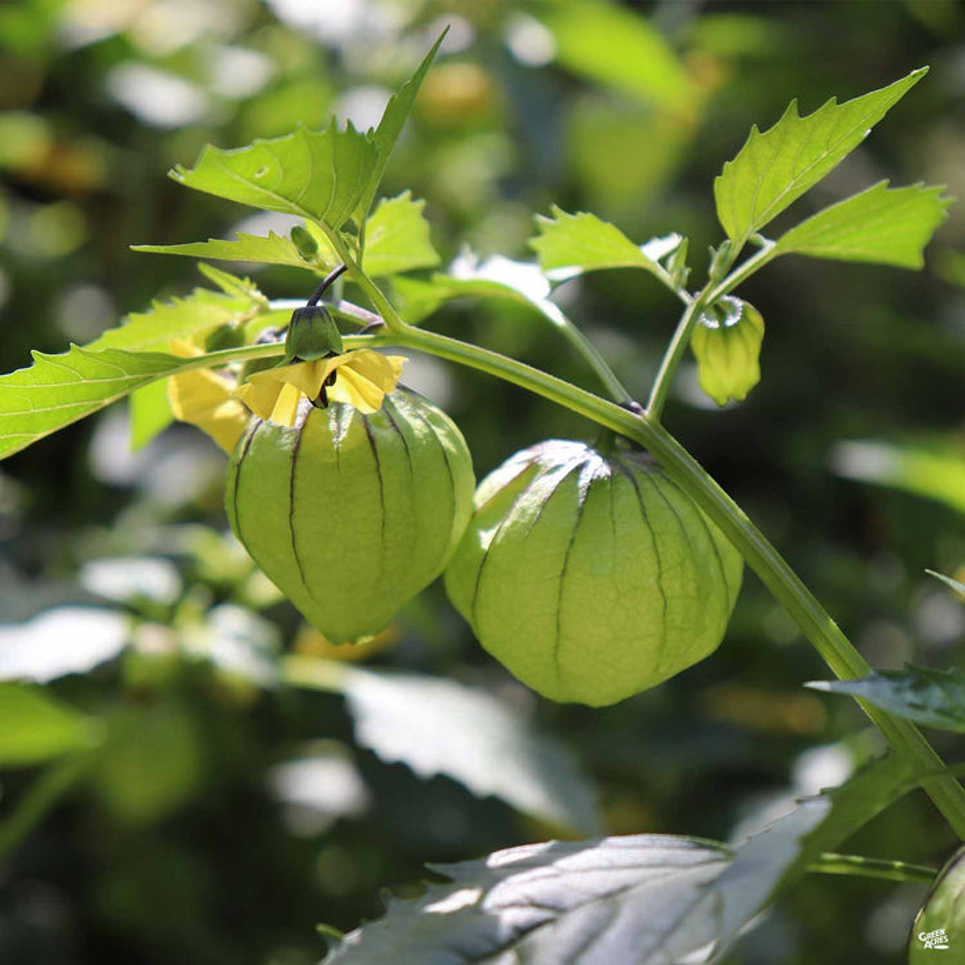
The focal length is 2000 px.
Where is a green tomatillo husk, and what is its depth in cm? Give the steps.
Pixel: (592, 572)
Endpoints: (468, 531), (727, 622)
Size in pixels = √((727 - 468)² + (622 - 531)²) = 275 px
Actual size ≈ 4.1 cm
Distance from the camera = focal length · actual size / size in pixels = 2000 · 4.1 / 275 = 29.8 cm
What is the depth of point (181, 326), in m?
0.314
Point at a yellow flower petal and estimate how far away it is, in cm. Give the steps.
Pixel: (312, 378)
Endpoints: (239, 397), (401, 370)
Size in pixels = √((401 - 239)² + (397 - 370)²) = 164 px
Actual size ≈ 2.3 cm
Distance from the camera = focal length · actual size / size in pixels = 2000 · 2.3 / 164 = 28.0 cm
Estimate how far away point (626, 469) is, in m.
0.299
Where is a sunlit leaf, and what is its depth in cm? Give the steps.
Pixel: (615, 892)
Endpoints: (326, 958), (905, 785)
Size in pixels = √((905 - 326)² + (958 - 785)²) = 604 px
Actual size ≈ 8.0 cm
Distance from the camera = focal length · actual size / size in pixels = 2000 · 8.0 / 604 = 26.5 cm
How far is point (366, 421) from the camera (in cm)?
29.3
